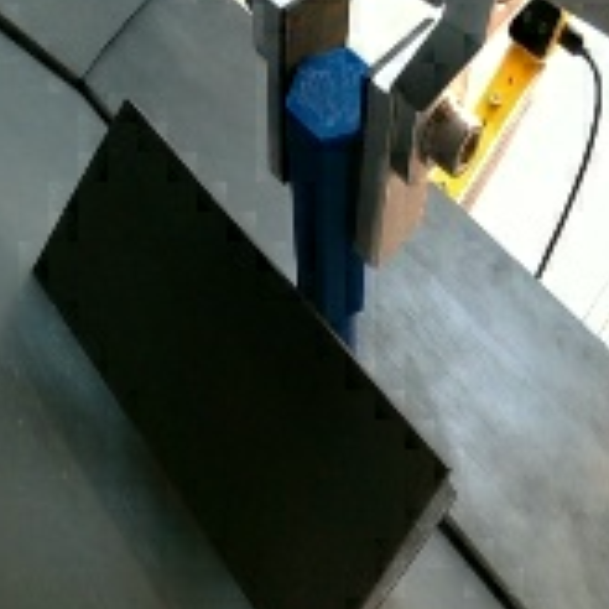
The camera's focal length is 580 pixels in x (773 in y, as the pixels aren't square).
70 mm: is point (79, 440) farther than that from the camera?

yes

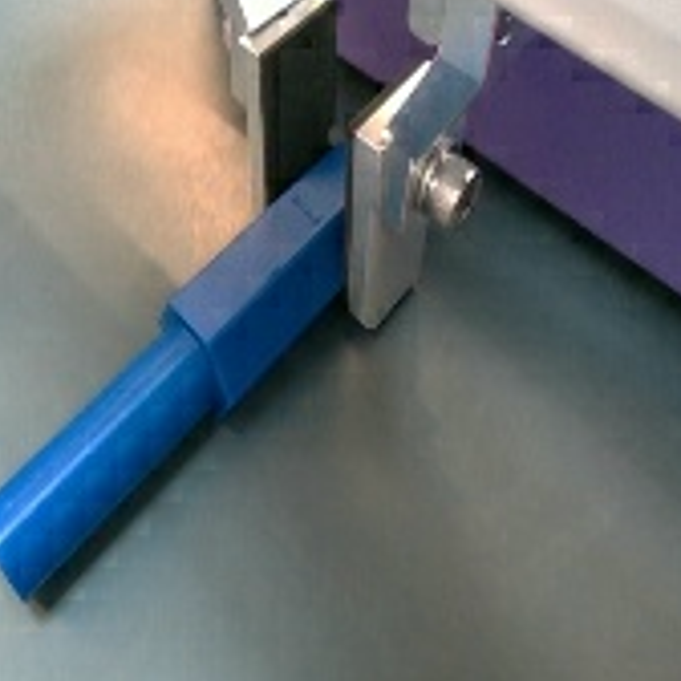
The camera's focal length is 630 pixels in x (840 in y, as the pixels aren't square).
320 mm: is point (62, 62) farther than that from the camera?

no

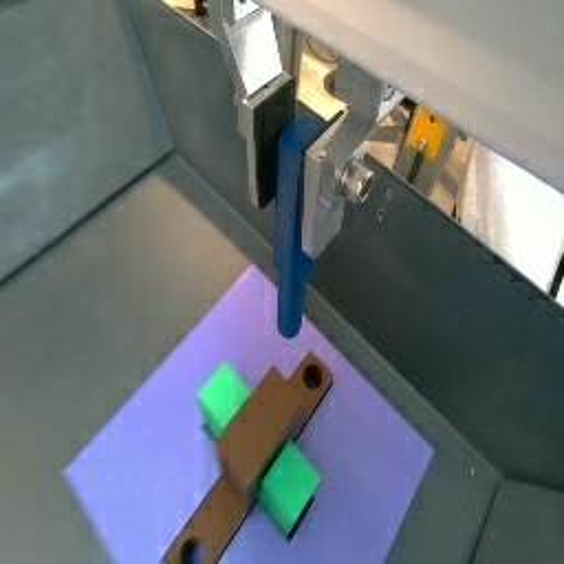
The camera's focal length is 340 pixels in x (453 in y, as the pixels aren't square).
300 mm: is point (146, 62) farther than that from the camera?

yes

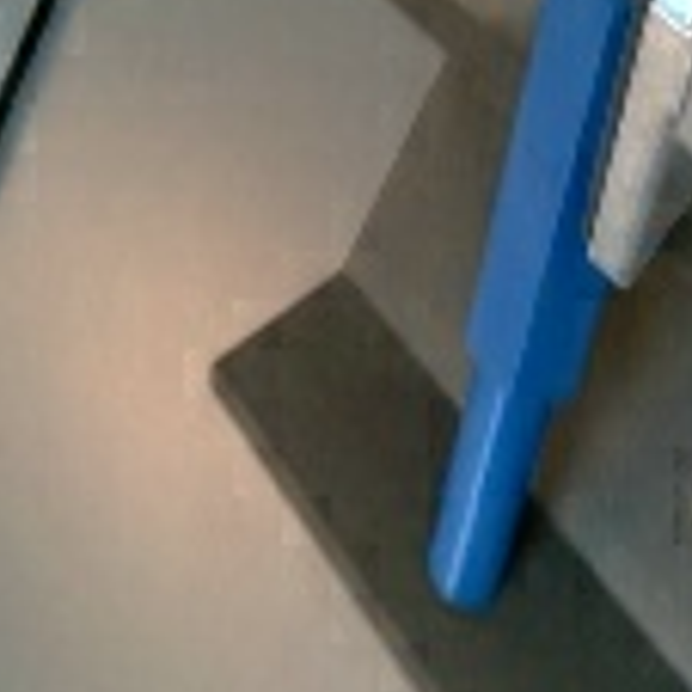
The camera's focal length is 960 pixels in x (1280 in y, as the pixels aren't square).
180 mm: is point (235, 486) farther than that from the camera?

yes

